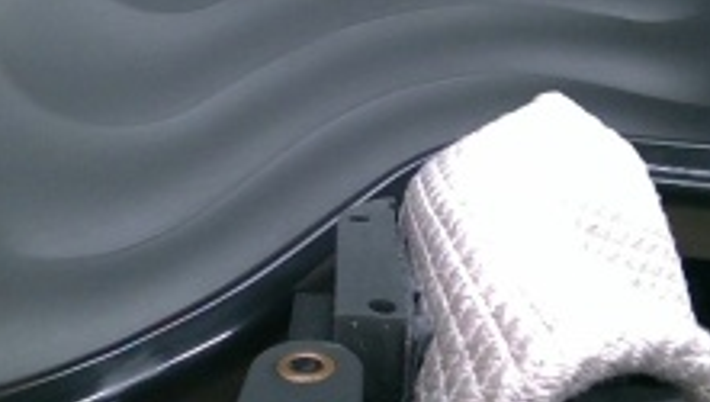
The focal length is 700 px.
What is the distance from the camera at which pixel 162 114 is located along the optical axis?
143 millimetres

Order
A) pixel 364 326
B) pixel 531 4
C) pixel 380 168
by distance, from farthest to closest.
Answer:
pixel 531 4 > pixel 380 168 > pixel 364 326

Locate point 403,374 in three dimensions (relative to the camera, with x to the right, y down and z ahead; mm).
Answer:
(6, 20, 80)

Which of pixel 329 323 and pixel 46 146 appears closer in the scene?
pixel 329 323

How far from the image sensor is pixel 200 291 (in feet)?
0.41

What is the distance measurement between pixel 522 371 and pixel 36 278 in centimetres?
9.5

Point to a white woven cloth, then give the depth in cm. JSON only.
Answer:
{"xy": [531, 271], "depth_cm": 7.8}

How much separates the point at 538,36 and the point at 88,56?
0.10 m

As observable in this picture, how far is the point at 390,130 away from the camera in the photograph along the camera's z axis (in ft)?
0.47

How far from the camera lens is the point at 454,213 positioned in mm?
92

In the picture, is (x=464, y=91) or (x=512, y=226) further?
(x=464, y=91)

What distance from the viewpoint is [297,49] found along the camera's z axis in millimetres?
152

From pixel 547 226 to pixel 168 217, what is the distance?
0.08m

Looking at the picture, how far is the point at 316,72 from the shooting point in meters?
0.15

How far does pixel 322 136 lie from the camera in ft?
0.47

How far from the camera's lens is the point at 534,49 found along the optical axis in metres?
0.16

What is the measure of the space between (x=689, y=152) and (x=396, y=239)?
7.6cm

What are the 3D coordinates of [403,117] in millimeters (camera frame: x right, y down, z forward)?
(10, -17, 145)
